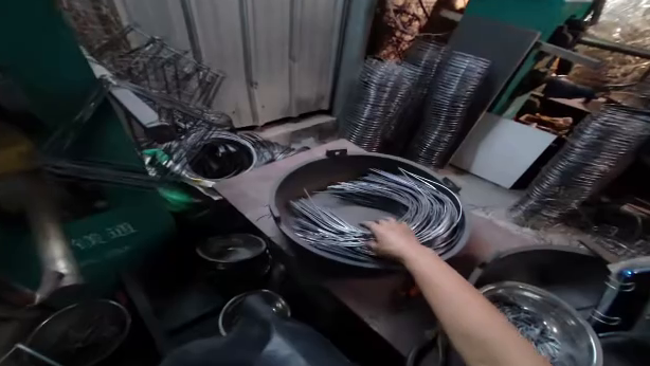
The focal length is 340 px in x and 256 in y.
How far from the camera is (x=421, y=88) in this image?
155.8 centimetres

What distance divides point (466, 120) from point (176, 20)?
1226 mm

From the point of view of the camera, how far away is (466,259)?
68.4 centimetres

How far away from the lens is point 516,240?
2.283 ft

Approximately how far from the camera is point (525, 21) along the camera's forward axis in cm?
124.6

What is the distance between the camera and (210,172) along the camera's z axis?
1.279 metres

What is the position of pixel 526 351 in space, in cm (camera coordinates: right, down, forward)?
(19.3, 21.4, 31.0)

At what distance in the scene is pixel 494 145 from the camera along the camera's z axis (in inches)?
65.08

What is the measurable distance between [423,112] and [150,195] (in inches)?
49.31

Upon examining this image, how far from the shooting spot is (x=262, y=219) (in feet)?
2.390

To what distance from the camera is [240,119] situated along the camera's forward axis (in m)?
1.578

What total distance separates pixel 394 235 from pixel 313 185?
0.332 meters

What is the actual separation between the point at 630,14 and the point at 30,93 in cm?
345.7

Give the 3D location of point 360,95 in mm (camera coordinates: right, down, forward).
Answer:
(147, -483, 1383)

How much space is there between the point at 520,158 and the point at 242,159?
130.2cm

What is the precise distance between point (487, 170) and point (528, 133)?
30.6 centimetres

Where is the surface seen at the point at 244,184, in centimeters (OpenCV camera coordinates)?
(-19.6, 0.5, 83.4)

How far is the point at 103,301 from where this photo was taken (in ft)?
3.132
